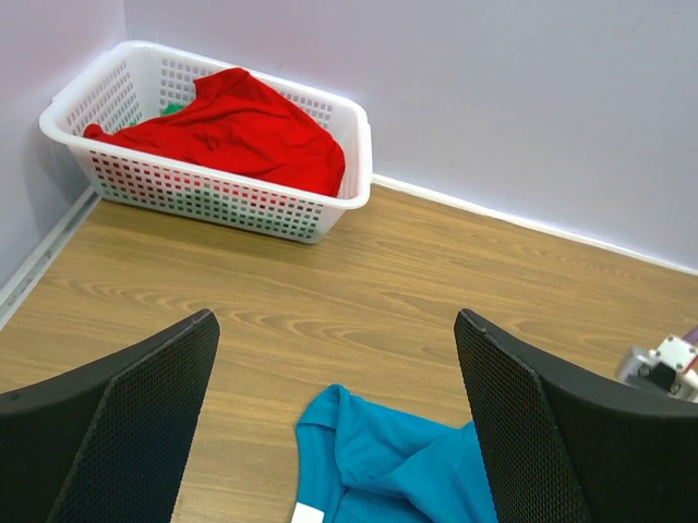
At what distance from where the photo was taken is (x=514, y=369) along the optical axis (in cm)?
9.7

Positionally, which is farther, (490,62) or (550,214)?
(550,214)

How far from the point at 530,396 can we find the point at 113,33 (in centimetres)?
68.3

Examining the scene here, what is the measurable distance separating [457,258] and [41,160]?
0.537 m

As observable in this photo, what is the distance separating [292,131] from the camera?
0.600 m

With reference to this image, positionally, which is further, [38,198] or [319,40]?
[319,40]

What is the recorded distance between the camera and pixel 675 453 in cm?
4.9

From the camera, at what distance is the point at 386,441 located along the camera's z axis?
0.398 meters

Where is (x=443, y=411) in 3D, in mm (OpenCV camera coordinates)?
(97, 153, 449)

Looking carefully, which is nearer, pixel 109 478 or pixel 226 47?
pixel 109 478

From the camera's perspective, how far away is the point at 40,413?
6.6 centimetres

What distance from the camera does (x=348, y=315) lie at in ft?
1.641

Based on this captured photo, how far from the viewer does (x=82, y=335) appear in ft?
1.286

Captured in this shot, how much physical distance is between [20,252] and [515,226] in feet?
2.320

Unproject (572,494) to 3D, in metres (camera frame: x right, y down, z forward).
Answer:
(0.038, 0.039, 0.072)

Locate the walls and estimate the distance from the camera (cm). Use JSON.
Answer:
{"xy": [251, 38], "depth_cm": 59.5}

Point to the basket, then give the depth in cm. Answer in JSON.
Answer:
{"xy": [240, 125], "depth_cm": 58.1}

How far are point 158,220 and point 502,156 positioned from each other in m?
0.527

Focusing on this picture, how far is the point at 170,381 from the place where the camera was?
11.2 centimetres
